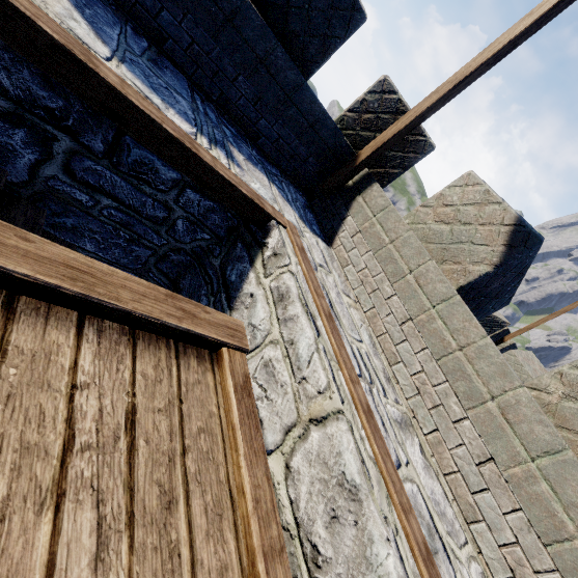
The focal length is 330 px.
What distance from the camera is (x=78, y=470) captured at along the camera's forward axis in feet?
2.77

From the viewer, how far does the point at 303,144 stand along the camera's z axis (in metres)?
4.85

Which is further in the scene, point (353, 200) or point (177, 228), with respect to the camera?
point (353, 200)

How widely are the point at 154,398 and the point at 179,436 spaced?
155 millimetres

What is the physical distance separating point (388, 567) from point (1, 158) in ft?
12.8

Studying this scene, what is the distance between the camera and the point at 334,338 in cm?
277

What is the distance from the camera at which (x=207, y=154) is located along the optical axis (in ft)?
9.39

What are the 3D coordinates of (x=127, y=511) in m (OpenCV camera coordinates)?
(-0.44, 0.60, 0.88)

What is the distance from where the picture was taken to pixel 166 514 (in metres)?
0.95

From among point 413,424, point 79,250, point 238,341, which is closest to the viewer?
point 238,341

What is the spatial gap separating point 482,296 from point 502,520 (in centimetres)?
237

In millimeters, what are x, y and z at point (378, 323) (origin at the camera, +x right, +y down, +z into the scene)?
(1062, 412, 3956)

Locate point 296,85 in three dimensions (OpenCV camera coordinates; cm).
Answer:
(9, -254, 422)

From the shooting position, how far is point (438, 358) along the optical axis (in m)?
3.40

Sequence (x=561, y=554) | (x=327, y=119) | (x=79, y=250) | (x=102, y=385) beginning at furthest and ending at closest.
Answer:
(x=327, y=119) → (x=79, y=250) → (x=561, y=554) → (x=102, y=385)

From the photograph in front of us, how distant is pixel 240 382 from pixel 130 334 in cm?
51

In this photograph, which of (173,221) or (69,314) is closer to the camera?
(69,314)

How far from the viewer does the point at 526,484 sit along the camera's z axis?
2.65 metres

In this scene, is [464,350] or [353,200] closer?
[464,350]

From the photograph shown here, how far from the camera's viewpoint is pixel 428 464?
2.94 m

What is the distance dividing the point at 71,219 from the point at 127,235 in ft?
1.66

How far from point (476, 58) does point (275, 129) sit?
259cm

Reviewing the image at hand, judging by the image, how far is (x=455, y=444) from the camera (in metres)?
3.04
